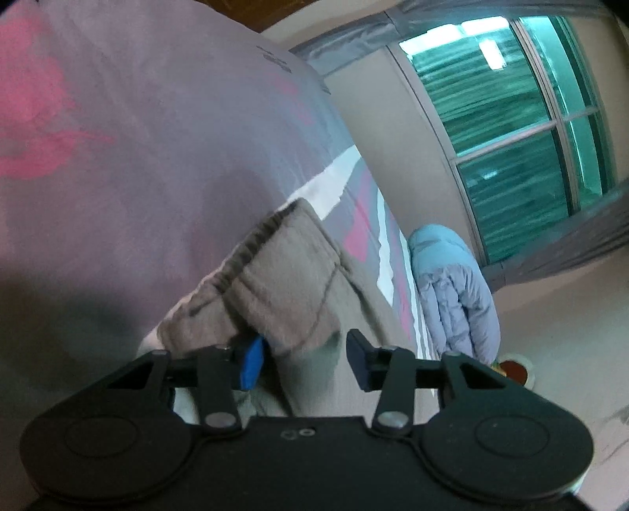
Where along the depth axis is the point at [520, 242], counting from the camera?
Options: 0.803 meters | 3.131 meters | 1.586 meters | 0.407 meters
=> 1.586 meters
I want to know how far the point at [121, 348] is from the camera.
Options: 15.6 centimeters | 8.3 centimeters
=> 8.3 centimeters
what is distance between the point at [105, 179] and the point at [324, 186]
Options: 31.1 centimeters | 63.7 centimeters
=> 31.1 centimeters
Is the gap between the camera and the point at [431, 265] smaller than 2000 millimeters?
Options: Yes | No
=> Yes
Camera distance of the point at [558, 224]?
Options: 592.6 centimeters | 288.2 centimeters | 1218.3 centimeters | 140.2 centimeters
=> 140.2 centimeters
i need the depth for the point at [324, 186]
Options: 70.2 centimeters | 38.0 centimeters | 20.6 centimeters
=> 38.0 centimeters
